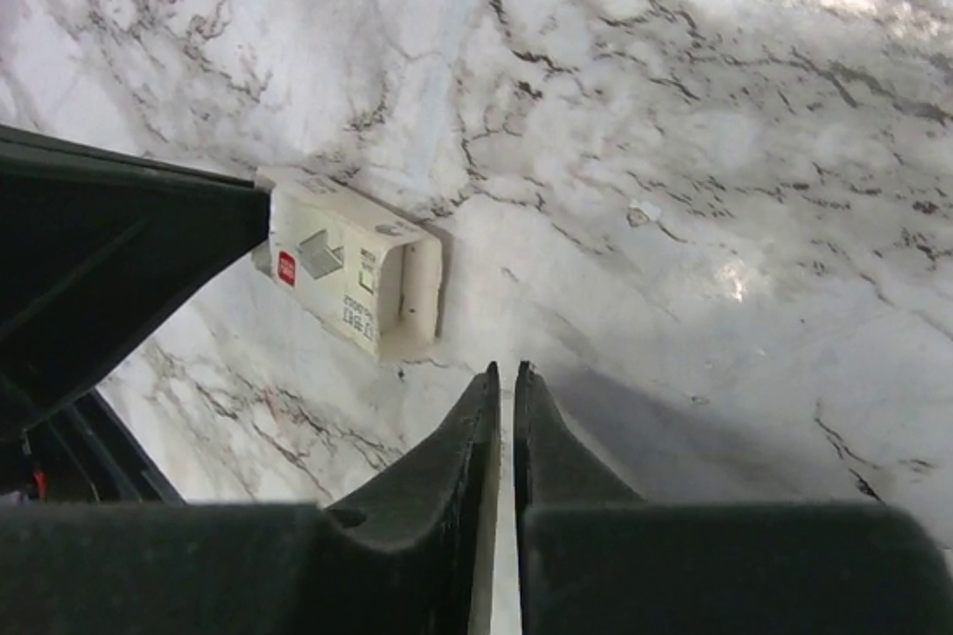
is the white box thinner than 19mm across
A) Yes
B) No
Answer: B) No
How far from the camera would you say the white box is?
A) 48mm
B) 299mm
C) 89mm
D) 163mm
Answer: D) 163mm
